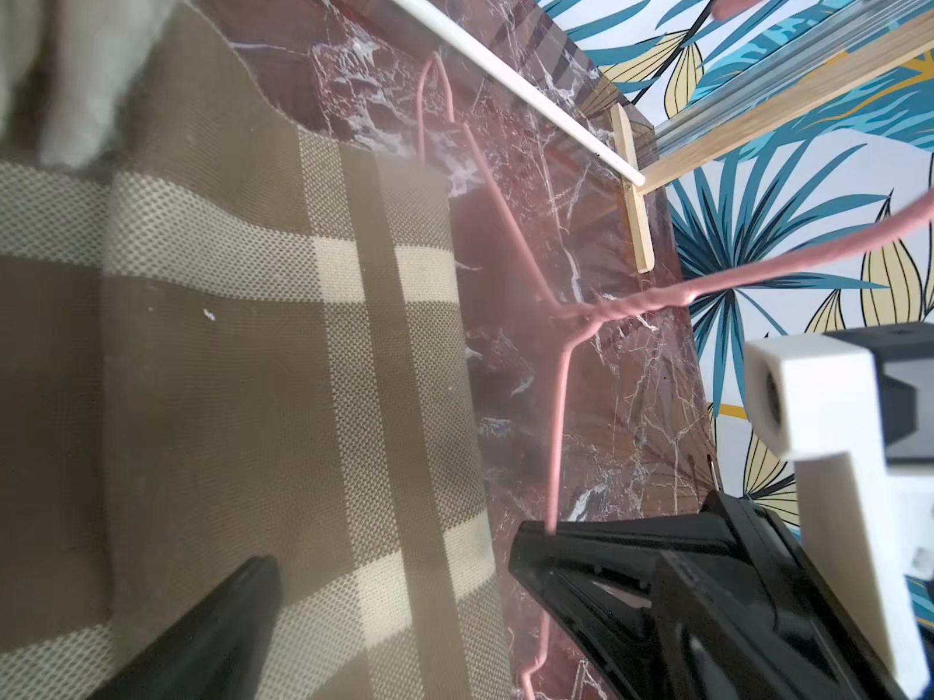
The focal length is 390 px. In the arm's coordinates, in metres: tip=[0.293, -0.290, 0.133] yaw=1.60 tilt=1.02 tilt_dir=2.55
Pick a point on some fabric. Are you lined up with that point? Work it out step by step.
Fabric: at (185, 375)
Going straight down, the gripper lands at: (298, 531)
Gap right in the picture ≈ -0.049 m
Gap up in the picture ≈ 0.055 m
Picture right, in the arm's axes = (cos(yaw), sin(yaw)) = (cos(1.60), sin(1.60)) = (-0.029, 1.000)
Picture up, in the arm's axes = (-sin(yaw), cos(yaw)) = (-1.000, -0.029)
Move = gap right × picture right + gap up × picture up = -0.049 × (-0.029, 1.000) + 0.055 × (-1.000, -0.029) = (-0.054, -0.051) m
New position = tip + move = (0.293, -0.290) + (-0.054, -0.051) = (0.239, -0.341) m
Length of the move = √((-0.054)² + (-0.051)²) = 0.074 m
Lined up (within 0.02 m)? 0.074 ≥ 0.02, so no
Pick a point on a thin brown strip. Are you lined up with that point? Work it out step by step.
Thin brown strip: at (411, 482)
Going straight down, the gripper lands at: (298, 531)
Gap right in the picture ≈ 0.054 m
Gap up in the picture ≈ 0.018 m
Picture right, in the arm's axes = (cos(yaw), sin(yaw)) = (cos(1.60), sin(1.60)) = (-0.029, 1.000)
Picture up, in the arm's axes = (-sin(yaw), cos(yaw)) = (-1.000, -0.029)
Move = gap right × picture right + gap up × picture up = 0.054 × (-0.029, 1.000) + 0.018 × (-1.000, -0.029) = (-0.020, 0.053) m
New position = tip + move = (0.293, -0.290) + (-0.020, 0.053) = (0.273, -0.237) m
Length of the move = √((-0.020)² + 0.053²) = 0.057 m
Lined up (within 0.02 m)? 0.057 ≥ 0.02, so no
